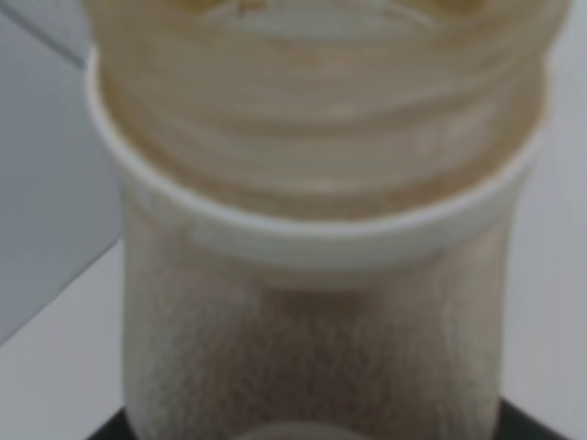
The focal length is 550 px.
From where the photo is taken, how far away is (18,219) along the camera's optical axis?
1.528 feet

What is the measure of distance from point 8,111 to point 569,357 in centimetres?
37.3

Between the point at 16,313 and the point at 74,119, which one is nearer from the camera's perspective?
the point at 74,119

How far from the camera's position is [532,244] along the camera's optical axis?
0.826 ft

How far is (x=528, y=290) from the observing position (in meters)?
0.24

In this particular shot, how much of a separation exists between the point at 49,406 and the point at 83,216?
15.6cm

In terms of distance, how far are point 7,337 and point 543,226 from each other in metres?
0.47

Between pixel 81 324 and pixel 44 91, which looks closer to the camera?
pixel 44 91

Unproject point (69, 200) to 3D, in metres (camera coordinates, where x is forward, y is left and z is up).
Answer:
(0.469, 0.192, 0.019)

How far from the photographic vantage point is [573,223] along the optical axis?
0.802 feet

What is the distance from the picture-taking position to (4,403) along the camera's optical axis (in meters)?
0.50

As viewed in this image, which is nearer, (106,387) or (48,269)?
(106,387)

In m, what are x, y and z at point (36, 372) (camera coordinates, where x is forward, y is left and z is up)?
(0.483, 0.225, -0.128)

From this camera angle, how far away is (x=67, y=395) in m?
0.44

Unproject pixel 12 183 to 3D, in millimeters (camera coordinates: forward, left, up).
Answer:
(443, 225, 31)

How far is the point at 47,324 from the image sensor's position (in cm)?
50.2

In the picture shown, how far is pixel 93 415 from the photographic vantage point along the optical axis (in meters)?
0.41

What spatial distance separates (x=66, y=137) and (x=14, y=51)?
8.5 cm

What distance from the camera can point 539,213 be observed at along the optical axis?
25.5 centimetres

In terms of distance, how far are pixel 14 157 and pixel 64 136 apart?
0.04 metres

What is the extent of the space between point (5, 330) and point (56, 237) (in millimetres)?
107
